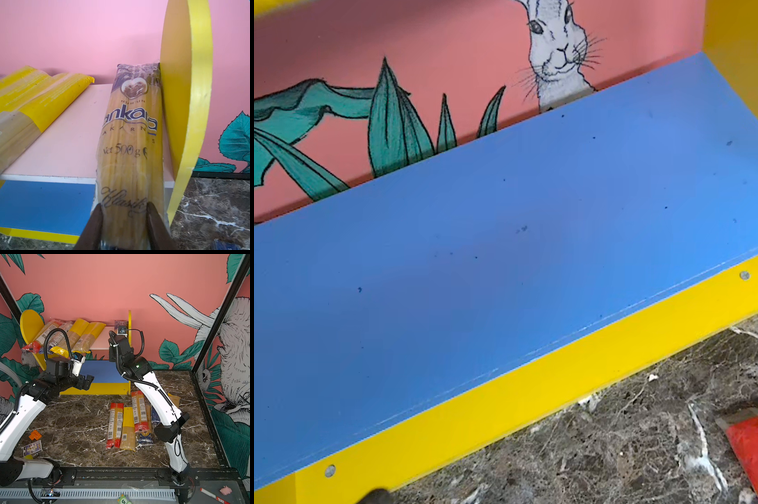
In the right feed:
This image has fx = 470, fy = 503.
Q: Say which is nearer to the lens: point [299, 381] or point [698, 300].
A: Point [299, 381]
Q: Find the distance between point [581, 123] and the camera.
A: 16.3 inches
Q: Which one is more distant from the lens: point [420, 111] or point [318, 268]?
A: Point [420, 111]
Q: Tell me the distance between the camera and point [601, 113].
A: 16.3 inches
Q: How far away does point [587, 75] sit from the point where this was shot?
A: 20.6 inches
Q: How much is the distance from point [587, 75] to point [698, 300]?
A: 10.5 inches
